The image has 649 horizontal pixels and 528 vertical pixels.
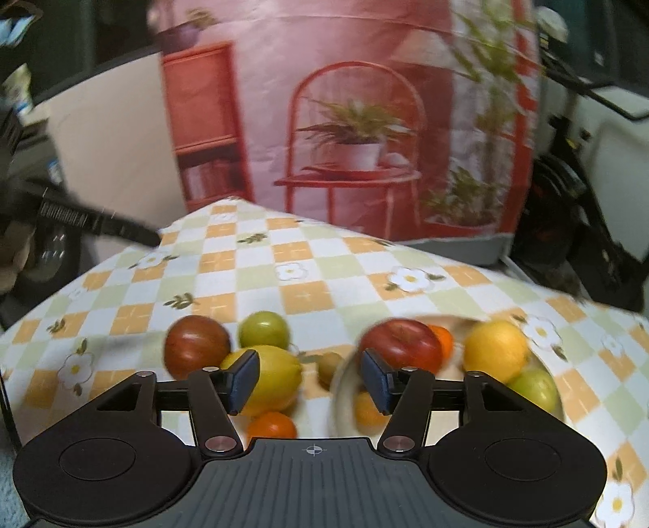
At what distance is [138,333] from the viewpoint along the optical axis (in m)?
0.31

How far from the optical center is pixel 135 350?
0.933ft

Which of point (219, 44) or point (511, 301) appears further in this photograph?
point (219, 44)

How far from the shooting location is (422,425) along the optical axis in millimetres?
63

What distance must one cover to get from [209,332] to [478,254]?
1166mm

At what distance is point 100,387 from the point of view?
0.794ft

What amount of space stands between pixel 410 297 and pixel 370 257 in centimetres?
9.9

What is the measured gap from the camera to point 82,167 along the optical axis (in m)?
0.93

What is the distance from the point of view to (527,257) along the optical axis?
3.510 feet

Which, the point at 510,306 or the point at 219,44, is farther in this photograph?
the point at 219,44

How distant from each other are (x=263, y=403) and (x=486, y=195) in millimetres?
1079

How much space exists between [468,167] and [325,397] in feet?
3.14

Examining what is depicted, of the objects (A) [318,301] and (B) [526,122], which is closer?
(A) [318,301]

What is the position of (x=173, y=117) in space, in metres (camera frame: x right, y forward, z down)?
(-0.377, 0.677, -0.455)

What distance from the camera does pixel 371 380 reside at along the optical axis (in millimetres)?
111

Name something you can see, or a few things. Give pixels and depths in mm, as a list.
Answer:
- loose yellow fruit [276, 382]: 203 mm
- bowl [338, 390]: 215 mm

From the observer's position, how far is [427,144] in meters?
0.82

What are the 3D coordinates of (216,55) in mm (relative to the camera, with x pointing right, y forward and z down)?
(-246, 598, -597)
